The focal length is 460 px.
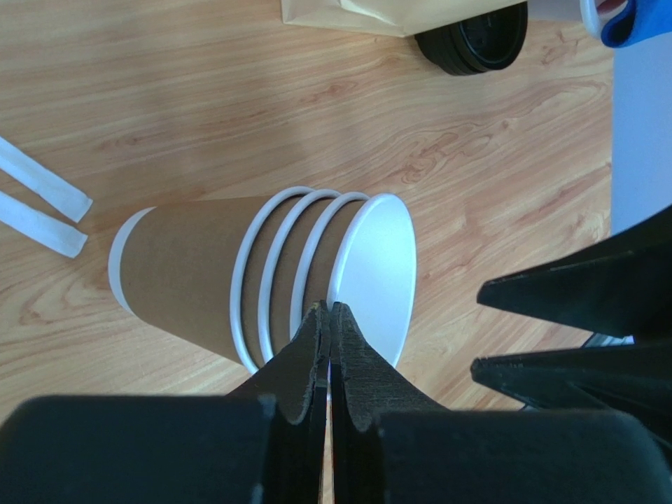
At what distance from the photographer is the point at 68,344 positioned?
24.5cm

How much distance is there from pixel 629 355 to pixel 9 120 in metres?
0.283

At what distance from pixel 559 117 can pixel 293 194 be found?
471mm

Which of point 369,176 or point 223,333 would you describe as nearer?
point 223,333

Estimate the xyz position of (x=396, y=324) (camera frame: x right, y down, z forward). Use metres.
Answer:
(0.029, 0.034, 0.215)

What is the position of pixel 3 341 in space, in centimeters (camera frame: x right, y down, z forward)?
(-16.8, 4.5, 22.6)

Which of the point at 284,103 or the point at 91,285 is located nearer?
the point at 91,285

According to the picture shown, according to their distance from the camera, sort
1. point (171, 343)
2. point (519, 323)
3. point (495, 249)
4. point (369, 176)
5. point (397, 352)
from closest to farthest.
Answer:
point (397, 352)
point (171, 343)
point (369, 176)
point (495, 249)
point (519, 323)

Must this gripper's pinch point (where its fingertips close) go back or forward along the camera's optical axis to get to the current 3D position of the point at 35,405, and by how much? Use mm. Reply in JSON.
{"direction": "back", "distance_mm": 116}

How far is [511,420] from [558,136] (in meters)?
0.589

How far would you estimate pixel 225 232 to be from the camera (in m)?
0.178

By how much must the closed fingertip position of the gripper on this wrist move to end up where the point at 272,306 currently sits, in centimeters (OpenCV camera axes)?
(-2.1, -0.1, 1.3)

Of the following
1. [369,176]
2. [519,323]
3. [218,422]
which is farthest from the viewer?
[519,323]

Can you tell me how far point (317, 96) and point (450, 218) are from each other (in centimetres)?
18.6

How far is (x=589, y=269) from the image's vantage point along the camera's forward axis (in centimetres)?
19.6

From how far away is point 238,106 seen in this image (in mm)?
285

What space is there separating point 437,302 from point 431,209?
0.093 metres

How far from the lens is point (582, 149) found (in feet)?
1.929

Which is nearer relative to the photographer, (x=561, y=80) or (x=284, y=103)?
(x=284, y=103)

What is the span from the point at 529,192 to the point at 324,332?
473 mm

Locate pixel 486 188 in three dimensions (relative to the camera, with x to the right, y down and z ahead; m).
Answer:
(0.155, -0.065, 0.468)

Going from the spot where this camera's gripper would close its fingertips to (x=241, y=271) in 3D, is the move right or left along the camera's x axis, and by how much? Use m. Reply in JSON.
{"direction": "left", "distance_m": 0.033}

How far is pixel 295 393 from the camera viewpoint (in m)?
0.077

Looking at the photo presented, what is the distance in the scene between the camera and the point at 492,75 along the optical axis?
444 millimetres

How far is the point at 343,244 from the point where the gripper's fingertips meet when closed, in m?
0.024

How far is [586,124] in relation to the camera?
1.920ft

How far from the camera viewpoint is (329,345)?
0.105 m
